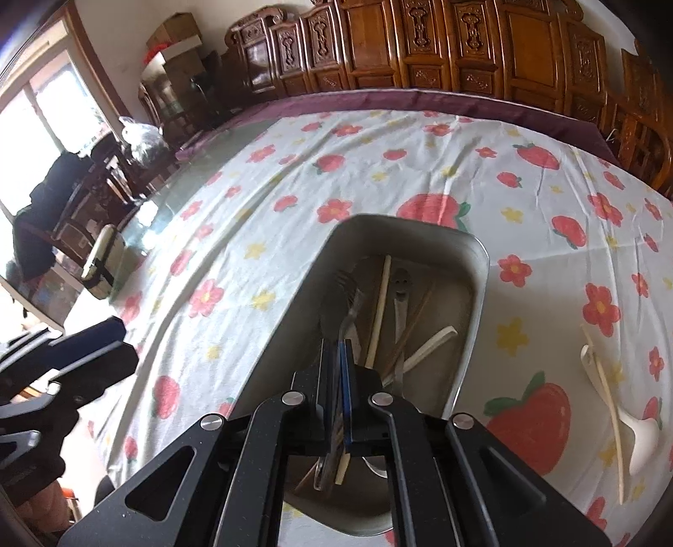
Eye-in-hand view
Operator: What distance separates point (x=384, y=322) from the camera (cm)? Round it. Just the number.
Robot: 21
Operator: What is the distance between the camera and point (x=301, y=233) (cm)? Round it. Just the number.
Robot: 29
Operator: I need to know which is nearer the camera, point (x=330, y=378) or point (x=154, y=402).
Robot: point (x=330, y=378)
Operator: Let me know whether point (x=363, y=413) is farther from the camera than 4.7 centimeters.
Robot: Yes
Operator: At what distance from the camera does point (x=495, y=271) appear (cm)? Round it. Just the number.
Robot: 20
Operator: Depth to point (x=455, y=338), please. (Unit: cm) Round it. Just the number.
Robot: 18
